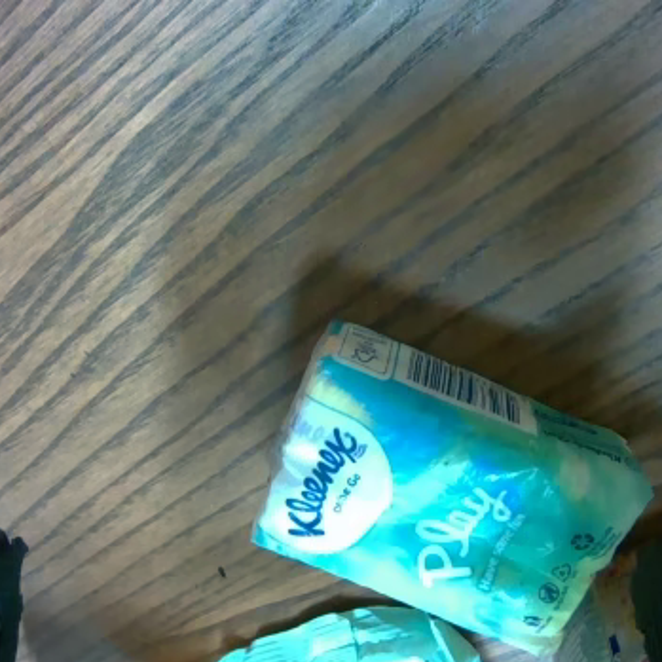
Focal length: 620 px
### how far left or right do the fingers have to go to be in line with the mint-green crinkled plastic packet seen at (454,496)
Roughly 0.9 inches right.

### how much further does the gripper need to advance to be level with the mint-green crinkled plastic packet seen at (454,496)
About 1.2 inches along the axis.

